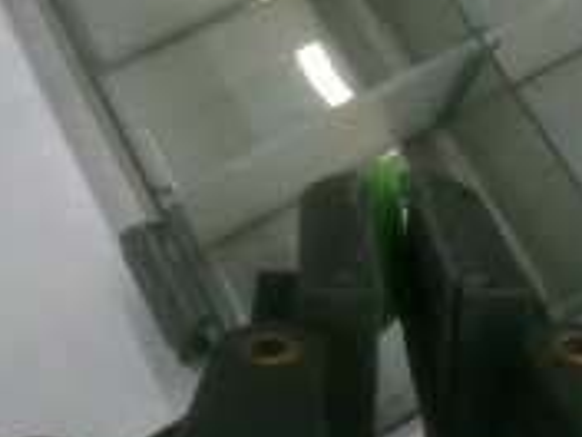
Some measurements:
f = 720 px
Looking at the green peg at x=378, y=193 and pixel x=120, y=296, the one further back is pixel x=120, y=296.
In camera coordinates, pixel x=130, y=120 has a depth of 16 cm.
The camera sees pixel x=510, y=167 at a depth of 14 cm.
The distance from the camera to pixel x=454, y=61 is 13 cm.
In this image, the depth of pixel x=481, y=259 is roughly 7 cm.
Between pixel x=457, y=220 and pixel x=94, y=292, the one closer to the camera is pixel x=457, y=220.
